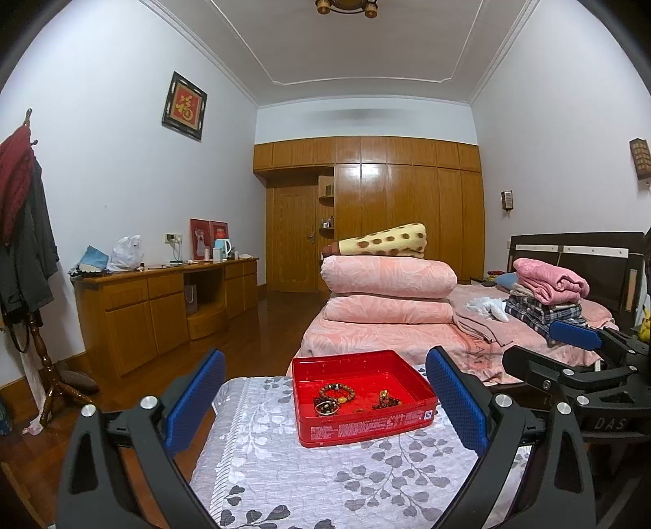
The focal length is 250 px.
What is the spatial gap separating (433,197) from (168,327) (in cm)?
349.9

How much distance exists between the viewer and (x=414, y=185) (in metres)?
3.244

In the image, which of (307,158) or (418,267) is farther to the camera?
(307,158)

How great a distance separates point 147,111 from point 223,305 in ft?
6.645

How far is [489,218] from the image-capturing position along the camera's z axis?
296.7cm

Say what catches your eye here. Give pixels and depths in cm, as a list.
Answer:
- leaf-patterned counter [285, 468]: 28.4 cm

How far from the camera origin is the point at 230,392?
0.481m

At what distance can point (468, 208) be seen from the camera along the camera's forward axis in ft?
10.324

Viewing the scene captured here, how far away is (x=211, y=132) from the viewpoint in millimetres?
2425

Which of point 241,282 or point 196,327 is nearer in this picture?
point 196,327

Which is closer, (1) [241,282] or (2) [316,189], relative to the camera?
(1) [241,282]

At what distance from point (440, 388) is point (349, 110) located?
13.608ft

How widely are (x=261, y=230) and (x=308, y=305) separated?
1.646m

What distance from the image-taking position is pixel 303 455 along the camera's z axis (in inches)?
12.39

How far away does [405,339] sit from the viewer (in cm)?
97.3

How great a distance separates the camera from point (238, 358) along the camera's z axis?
162.9cm

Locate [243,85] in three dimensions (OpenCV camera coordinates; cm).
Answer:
(-120.8, -281.5, 272.2)

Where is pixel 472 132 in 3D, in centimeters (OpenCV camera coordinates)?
(235.7, -231.6, 299.6)
